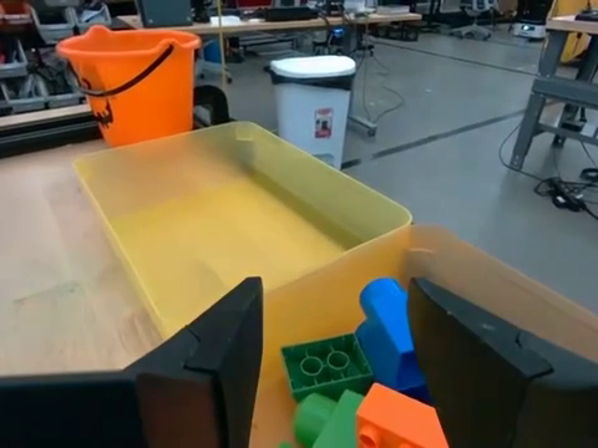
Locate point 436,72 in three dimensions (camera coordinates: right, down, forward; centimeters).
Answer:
(152.3, -167.2, 442.4)

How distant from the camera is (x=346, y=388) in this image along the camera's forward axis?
22.4 cm

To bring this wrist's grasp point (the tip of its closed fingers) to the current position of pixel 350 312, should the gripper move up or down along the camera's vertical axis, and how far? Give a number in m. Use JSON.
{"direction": "down", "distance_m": 0.042}

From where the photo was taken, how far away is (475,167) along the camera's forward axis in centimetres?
245.6

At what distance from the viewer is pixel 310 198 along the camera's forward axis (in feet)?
1.278

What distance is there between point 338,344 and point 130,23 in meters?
2.271

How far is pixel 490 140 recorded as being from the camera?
9.296 ft

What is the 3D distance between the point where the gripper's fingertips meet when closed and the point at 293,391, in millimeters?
131

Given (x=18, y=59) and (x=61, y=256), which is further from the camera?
(x=18, y=59)

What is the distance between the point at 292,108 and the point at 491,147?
1467 mm

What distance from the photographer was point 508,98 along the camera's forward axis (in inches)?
143.88

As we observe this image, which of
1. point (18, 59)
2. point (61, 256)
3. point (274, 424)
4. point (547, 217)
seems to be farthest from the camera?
point (547, 217)

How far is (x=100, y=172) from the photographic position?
37.9cm

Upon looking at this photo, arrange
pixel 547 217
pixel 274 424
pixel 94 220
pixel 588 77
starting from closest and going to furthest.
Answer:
pixel 274 424 < pixel 94 220 < pixel 547 217 < pixel 588 77

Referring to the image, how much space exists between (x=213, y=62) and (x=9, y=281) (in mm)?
3530

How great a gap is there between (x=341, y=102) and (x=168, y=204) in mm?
1849

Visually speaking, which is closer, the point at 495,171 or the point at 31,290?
the point at 31,290

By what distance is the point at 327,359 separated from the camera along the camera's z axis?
0.238 meters

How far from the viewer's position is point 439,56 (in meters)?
5.072

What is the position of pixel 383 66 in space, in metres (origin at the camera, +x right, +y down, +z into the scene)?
(0.980, -1.833, 4.668)

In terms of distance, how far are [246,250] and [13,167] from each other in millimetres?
354

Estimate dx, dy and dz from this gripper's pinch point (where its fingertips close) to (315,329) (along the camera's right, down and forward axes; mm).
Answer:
(0, 49, 152)

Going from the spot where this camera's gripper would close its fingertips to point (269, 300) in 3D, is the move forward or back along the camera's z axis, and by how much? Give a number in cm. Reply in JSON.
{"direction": "forward", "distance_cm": 11.7}

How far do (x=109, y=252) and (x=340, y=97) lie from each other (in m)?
1.913

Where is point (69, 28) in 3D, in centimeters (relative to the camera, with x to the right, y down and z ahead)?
(-102.2, -87.3, 178.1)

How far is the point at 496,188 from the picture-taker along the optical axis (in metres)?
2.242
